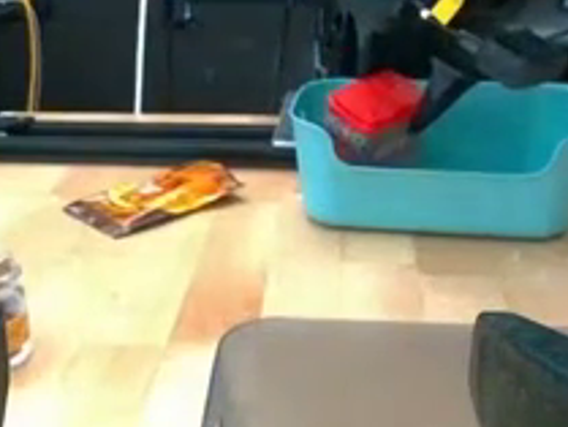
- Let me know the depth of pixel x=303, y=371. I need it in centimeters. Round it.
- about 35cm
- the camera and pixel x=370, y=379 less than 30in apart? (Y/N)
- Y
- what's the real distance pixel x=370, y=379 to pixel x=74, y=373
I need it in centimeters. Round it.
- about 18cm
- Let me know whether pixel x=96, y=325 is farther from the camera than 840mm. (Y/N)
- N
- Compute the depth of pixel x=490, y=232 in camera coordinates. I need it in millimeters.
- about 631mm
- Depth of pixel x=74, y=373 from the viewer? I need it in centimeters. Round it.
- about 45cm
